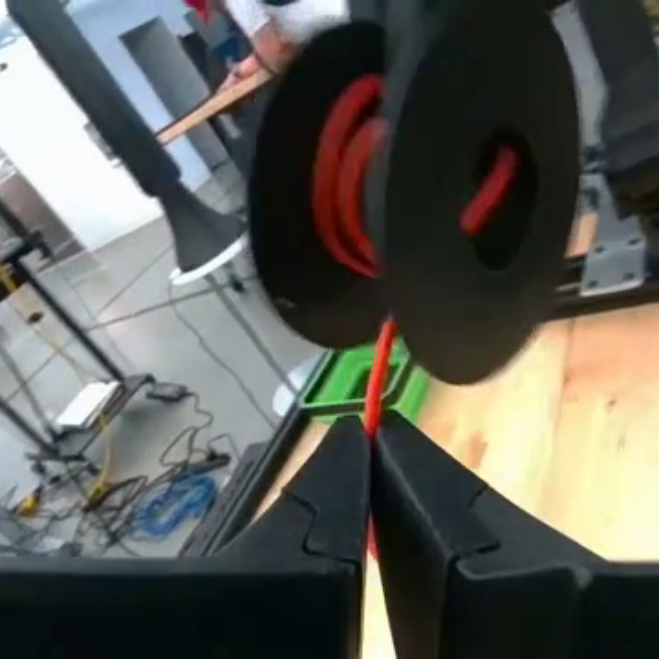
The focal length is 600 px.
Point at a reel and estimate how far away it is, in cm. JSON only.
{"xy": [454, 172], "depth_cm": 10.3}
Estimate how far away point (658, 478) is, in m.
0.376
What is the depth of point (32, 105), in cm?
432.9
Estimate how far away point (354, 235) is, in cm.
11.8
